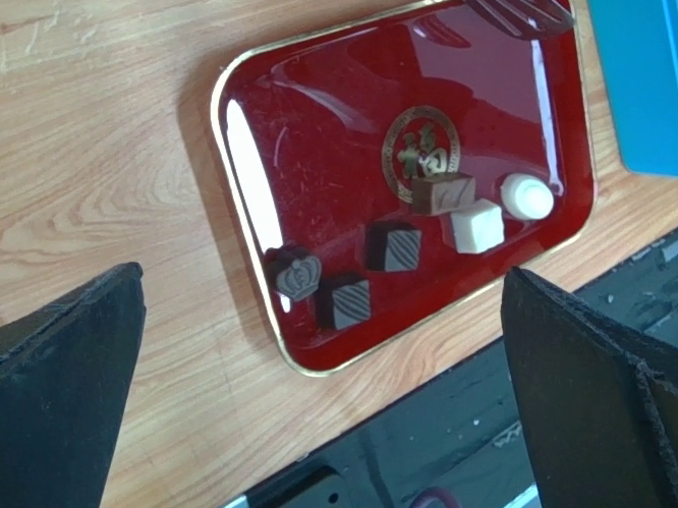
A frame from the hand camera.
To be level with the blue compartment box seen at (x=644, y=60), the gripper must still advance 0.256 metres.
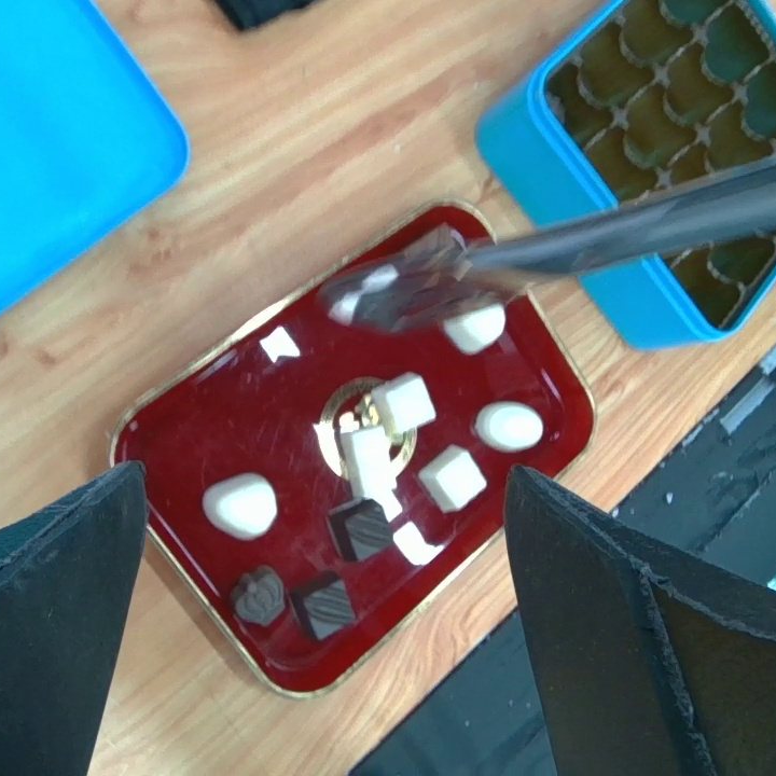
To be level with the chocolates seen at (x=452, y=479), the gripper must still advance 0.122 metres.
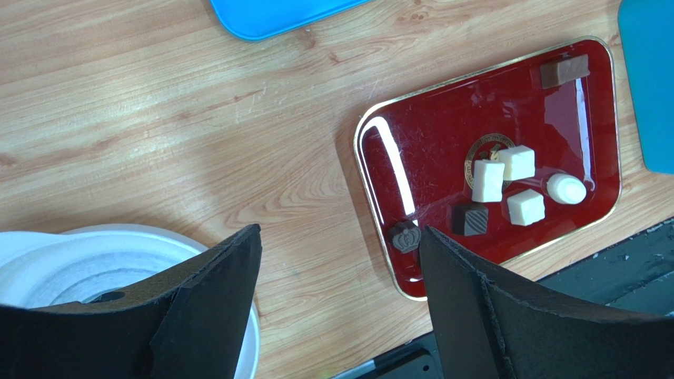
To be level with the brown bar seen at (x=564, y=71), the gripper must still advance 0.177 metres.
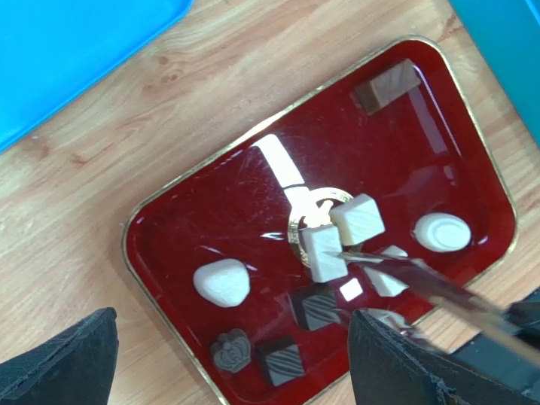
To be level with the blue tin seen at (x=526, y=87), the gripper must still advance 0.219 metres.
